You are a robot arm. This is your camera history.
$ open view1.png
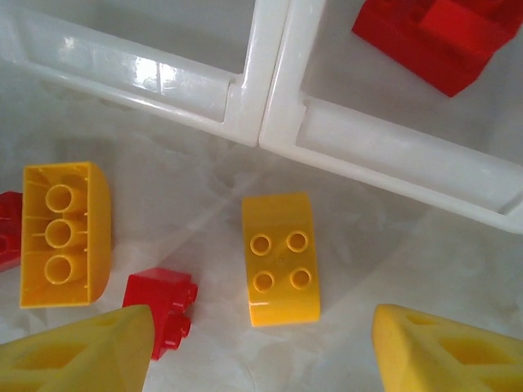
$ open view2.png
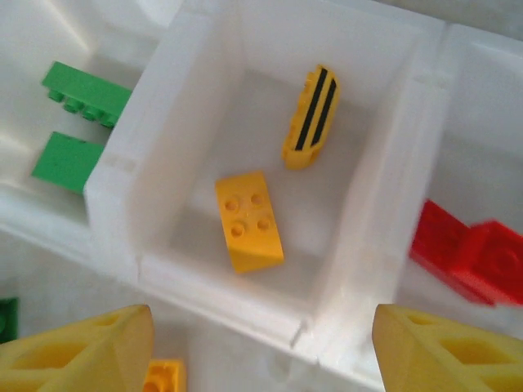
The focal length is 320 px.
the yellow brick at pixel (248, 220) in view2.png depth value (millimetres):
195
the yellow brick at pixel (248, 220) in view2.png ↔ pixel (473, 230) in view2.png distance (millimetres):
125
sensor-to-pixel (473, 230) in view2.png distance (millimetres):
173
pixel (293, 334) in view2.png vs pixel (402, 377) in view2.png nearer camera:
pixel (402, 377) in view2.png
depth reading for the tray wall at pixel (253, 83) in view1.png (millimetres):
118
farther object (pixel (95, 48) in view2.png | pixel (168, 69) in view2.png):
pixel (95, 48) in view2.png
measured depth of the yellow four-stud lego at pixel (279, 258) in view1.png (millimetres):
142
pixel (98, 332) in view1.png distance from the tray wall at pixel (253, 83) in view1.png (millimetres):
93
